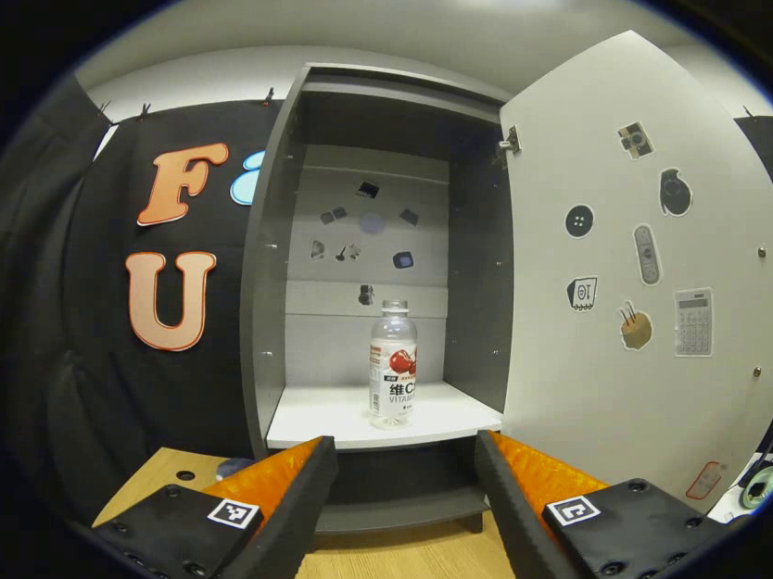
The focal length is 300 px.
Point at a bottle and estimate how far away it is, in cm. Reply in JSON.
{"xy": [394, 331], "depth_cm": 36.2}
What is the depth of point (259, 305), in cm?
30.3
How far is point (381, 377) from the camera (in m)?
0.354
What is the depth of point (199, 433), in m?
0.618
